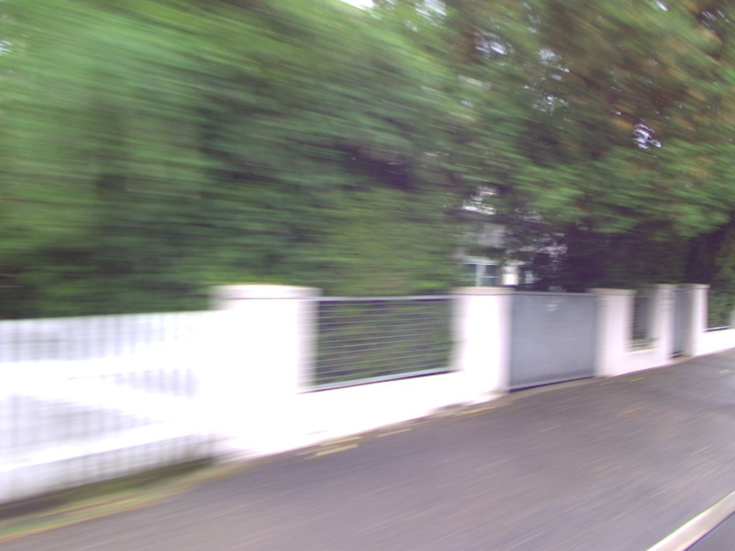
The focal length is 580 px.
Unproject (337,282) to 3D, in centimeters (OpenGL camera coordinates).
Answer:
(-26, -6, -502)

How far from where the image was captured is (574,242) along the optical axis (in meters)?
8.51

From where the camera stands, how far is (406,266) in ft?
17.9

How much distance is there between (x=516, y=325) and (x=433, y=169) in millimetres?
2018

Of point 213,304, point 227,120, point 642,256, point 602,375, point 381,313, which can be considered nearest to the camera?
point 227,120

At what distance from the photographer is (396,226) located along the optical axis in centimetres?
534

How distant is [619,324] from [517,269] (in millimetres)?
1988

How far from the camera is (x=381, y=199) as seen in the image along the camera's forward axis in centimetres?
512

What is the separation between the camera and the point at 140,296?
516 cm

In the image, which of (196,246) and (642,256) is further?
(642,256)

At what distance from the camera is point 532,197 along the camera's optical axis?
581 centimetres

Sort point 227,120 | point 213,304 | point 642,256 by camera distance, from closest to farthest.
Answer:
point 227,120, point 213,304, point 642,256

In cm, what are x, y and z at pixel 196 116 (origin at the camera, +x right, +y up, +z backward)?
(-114, 102, -397)

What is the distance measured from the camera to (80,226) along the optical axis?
16.1ft

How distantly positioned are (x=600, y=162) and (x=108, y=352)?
5.11 meters

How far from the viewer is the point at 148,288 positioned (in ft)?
17.0

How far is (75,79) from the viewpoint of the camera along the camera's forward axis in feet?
9.58

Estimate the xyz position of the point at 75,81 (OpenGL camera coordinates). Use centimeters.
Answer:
(-149, 96, -308)

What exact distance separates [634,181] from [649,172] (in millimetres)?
168

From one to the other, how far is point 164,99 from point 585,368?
20.6ft

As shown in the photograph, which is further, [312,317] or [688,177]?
[688,177]

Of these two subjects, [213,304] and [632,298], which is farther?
[632,298]

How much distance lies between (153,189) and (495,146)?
3244 millimetres
